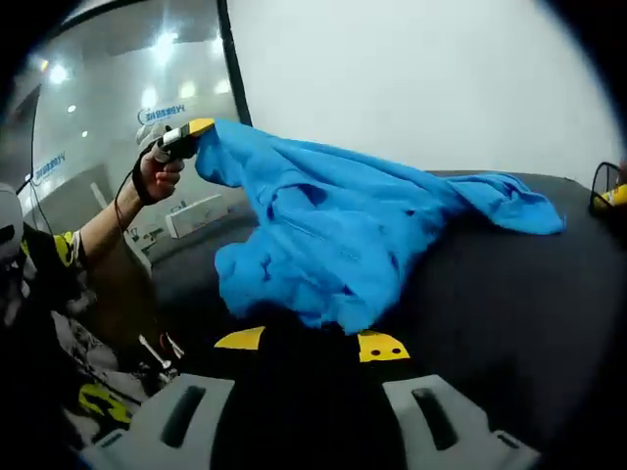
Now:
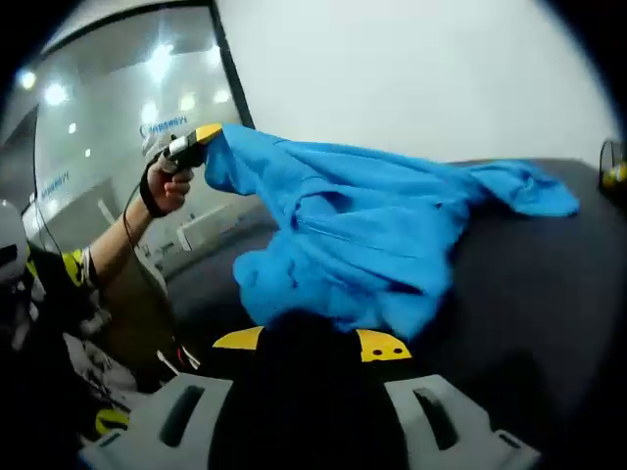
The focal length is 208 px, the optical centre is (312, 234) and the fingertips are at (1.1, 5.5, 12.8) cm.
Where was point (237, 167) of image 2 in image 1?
[225, 159]
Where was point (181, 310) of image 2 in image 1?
[164, 295]
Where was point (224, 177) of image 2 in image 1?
[213, 169]
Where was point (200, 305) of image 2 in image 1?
[182, 291]
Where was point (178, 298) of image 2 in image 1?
[162, 283]
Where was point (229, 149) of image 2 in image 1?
[219, 142]
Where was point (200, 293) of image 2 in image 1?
[183, 279]
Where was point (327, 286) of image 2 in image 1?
[297, 281]
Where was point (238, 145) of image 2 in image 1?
[228, 139]
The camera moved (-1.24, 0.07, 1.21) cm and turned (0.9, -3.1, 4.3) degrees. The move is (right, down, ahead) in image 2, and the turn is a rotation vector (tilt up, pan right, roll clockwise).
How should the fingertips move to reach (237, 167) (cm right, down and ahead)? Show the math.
Same point in image 1: (225, 159)
Lens distortion: too large to triangulate
Depth by eye ≈ 27.9 cm
Right of the camera ≈ -11.0 cm
Down from the camera ≈ -9.8 cm
Offset = (right, down, depth) − fingertips = (-11.0, -9.8, 27.9) − (1.1, 5.5, 12.8) = (-12.1, -15.3, 15.1) cm
Is that point where the fingertips would close? no
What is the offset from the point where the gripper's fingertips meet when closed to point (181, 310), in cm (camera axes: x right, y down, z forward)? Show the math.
Same point in image 1: (164, 295)
Lens distortion: too large to triangulate
Depth by eye ≈ 22.4 cm
Right of the camera ≈ -17.5 cm
Down from the camera ≈ 10.2 cm
Offset = (right, down, depth) − fingertips = (-17.5, 10.2, 22.4) − (1.1, 5.5, 12.8) = (-18.6, 4.7, 9.6) cm
Is that point where the fingertips would close? no
